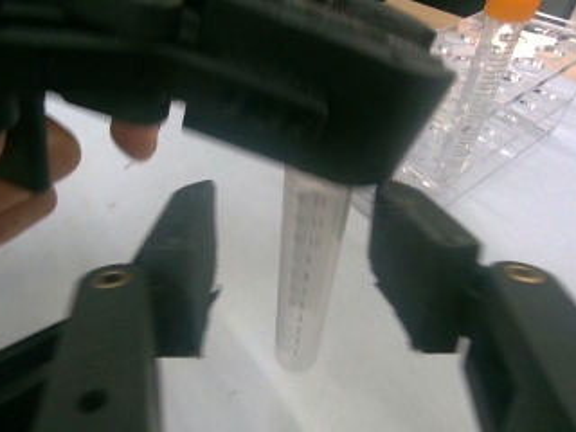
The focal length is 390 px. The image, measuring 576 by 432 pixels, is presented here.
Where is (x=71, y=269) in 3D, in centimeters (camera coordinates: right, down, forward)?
(-12.5, 3.1, 21.6)

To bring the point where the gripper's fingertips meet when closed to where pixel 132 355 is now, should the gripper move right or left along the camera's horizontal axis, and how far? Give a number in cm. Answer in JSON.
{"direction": "left", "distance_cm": 2.5}

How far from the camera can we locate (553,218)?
0.244 meters

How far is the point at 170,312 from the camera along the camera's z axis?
0.076 meters

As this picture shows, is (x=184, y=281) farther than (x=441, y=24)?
No

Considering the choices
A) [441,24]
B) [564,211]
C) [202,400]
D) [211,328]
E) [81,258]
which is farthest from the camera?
[441,24]

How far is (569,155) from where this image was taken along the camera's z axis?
0.938 feet

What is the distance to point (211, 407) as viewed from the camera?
168mm

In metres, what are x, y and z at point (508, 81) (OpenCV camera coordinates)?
(0.123, -0.075, 0.225)

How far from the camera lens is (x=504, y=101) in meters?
0.210

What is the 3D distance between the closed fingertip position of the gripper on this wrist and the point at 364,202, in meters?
0.150

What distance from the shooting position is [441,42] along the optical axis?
260 millimetres

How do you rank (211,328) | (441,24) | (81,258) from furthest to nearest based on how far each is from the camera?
(441,24), (81,258), (211,328)

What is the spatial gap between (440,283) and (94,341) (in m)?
0.060

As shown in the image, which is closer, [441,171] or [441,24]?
[441,171]

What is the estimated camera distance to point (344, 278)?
0.214m

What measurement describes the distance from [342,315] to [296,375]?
39 millimetres

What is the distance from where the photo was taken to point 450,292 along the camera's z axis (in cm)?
7.5

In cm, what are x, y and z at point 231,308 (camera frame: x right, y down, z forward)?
(-3.0, 4.8, 20.1)

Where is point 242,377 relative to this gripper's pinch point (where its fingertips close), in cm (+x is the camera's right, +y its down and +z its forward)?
(-2.4, 6.5, 6.5)

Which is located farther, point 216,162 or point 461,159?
point 216,162

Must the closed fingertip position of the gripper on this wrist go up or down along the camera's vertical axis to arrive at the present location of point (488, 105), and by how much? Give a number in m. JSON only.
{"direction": "up", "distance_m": 0.065}

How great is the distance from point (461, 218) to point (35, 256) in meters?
0.257

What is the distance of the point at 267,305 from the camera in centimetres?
20.3

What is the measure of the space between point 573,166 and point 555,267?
9.8 cm

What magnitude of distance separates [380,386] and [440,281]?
0.120 m
